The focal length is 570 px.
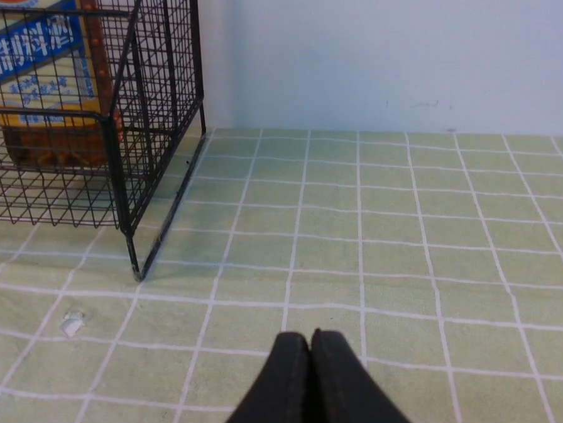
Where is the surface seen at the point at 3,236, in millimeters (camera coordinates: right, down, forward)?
(-205, 18, 426)

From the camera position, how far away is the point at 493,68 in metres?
0.553

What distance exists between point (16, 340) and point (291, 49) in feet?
1.168

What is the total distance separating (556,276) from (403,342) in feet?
0.443

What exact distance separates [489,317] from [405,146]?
0.796ft

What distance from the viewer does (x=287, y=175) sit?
511 mm

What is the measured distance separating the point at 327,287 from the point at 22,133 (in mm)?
267

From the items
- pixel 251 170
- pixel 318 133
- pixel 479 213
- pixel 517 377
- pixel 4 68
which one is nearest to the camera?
pixel 517 377

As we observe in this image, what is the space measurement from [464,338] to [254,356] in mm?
127

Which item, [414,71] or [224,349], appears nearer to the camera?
[224,349]

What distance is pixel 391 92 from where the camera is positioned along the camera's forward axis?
57.1cm

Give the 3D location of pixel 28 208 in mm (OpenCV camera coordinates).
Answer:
(-196, -2, 447)

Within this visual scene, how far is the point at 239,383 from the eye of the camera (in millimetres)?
312

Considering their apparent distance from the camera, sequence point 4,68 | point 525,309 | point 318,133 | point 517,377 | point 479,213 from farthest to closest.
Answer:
point 318,133, point 479,213, point 4,68, point 525,309, point 517,377

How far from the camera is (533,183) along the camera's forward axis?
0.505 metres

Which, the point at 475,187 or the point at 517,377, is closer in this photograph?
the point at 517,377

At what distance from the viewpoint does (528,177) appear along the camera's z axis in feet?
1.686

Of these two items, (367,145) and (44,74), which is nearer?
(44,74)

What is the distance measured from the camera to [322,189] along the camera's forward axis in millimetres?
492

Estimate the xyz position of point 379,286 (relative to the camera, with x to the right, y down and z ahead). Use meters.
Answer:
(0.066, 0.050, 0.382)

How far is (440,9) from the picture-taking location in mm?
525

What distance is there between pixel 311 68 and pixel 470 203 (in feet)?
0.668

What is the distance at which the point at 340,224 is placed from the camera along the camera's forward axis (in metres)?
0.446
